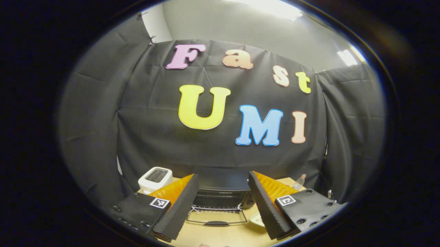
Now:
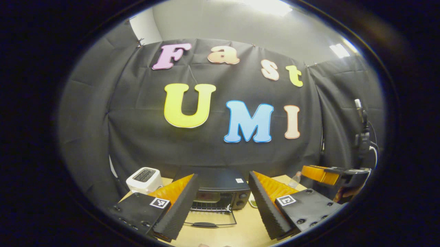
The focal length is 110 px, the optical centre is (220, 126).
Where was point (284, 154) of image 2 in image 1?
[289, 157]
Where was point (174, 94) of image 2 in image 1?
[189, 96]
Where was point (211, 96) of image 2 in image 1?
[225, 100]
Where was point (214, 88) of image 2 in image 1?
[229, 92]
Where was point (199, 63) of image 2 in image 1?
[214, 65]
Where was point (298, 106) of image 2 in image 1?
[306, 112]
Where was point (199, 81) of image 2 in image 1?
[214, 84]
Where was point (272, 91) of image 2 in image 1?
[282, 97]
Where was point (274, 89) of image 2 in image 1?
[284, 95]
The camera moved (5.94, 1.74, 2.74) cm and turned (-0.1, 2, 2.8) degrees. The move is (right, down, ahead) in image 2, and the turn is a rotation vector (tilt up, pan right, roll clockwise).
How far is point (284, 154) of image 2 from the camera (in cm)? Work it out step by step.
Same point in image 1: (289, 157)
Lens distortion: too large to triangulate
Depth by eye ~ 78.3 cm
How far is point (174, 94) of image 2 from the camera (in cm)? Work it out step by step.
Same point in image 1: (189, 96)
Lens distortion: too large to triangulate
Depth by eye ~ 64.8 cm
